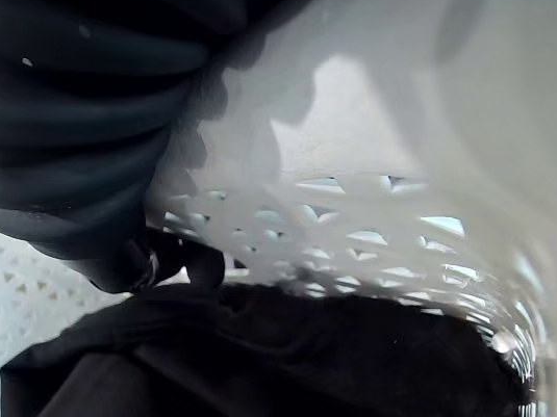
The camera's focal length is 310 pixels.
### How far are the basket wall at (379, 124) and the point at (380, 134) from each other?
Just about 0.2 cm.

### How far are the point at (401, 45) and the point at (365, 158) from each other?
Just about 2.1 cm.

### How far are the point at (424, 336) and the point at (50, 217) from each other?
Just about 12.5 cm.

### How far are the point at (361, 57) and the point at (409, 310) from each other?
Just about 10.2 cm.

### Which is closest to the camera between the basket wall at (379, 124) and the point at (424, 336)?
The basket wall at (379, 124) is closest.

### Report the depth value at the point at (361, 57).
Its depth is about 5.2 cm.

